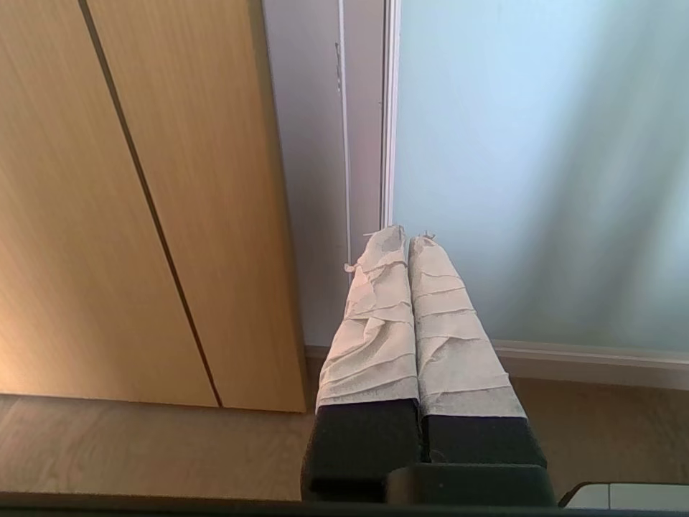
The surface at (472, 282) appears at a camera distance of 73 centimetres.
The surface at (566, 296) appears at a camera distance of 74 centimetres.
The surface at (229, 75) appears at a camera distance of 42 centimetres.
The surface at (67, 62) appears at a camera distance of 41 centimetres.
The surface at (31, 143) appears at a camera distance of 46 centimetres.
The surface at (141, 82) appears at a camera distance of 43 centimetres.
